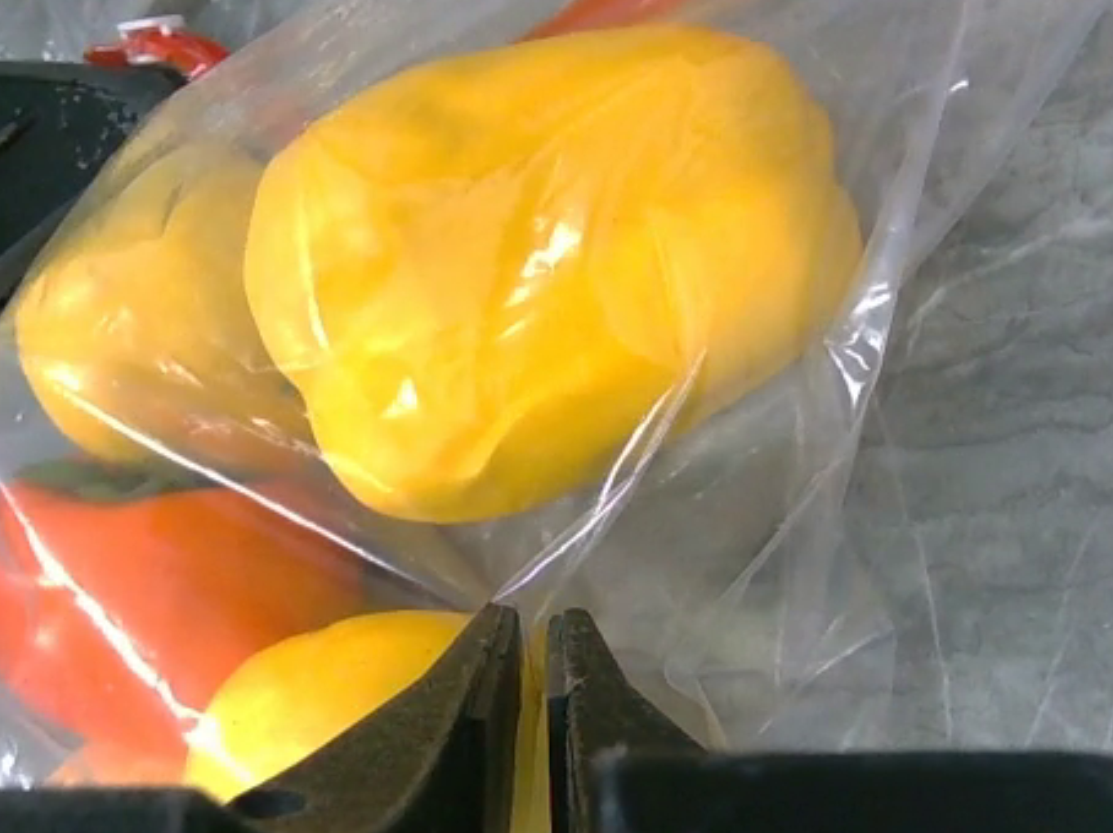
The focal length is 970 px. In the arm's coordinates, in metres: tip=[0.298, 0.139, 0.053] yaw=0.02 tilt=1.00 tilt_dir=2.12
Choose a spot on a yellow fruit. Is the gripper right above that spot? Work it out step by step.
Yellow fruit: at (530, 241)
Spot straight below the gripper: (699, 580)
Error right in the image ≈ 0.007 m (measured parallel to the ground, though from here the point appears left of the landing spot)
Error up in the image ≈ 0.054 m
Image right, in the arm's axes = (cos(yaw), sin(yaw)) = (cos(0.02), sin(0.02)) = (1.000, 0.020)
Image up, in the arm's axes = (-sin(yaw), cos(yaw)) = (-0.020, 1.000)
Move = error right * image right + error up * image up = 0.007 * (1.000, 0.020) + 0.054 * (-0.020, 1.000) = (0.006, 0.054) m
Goal = tip + move = (0.298, 0.139) + (0.006, 0.054) = (0.304, 0.193) m
Distance to move = sqrt(0.006^2 + 0.054^2) = 0.054 m
Lined up (within 0.02 m)? 0.054 >= 0.02, so no
